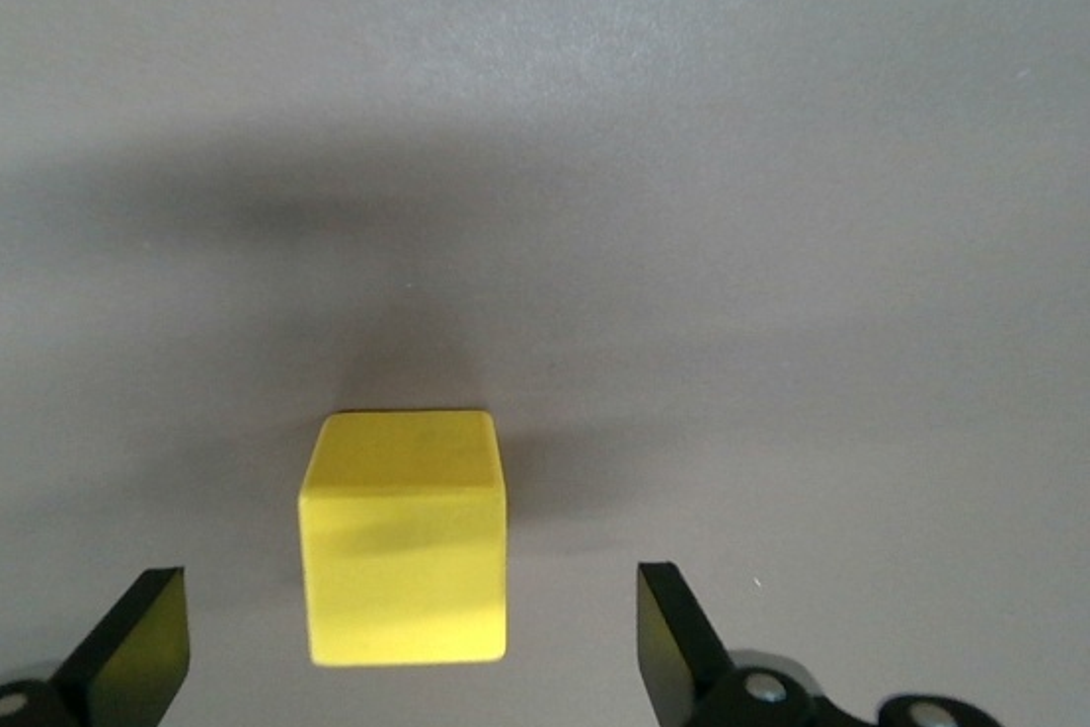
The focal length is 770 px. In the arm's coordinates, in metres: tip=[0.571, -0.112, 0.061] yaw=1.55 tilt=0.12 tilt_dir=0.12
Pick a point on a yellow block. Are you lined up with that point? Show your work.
Yellow block: at (403, 494)
Where the gripper would land: (415, 536)
Offset right in the picture ≈ -0.002 m
Offset up in the picture ≈ 0.010 m
Picture right, in the arm's axes = (cos(yaw), sin(yaw)) = (cos(1.55), sin(1.55)) = (0.021, 1.000)
Picture up, in the arm's axes = (-sin(yaw), cos(yaw)) = (-1.000, 0.021)
Move = offset right × picture right + offset up × picture up = -0.002 × (0.021, 1.000) + 0.010 × (-1.000, 0.021) = (-0.010, -0.002) m
New position = tip + move = (0.571, -0.112) + (-0.010, -0.002) = (0.561, -0.114) m
Distance to move = √((-0.010)² + (-0.002)²) = 0.010 m
Lined up (within 0.02 m)? 0.010 < 0.02, so yes
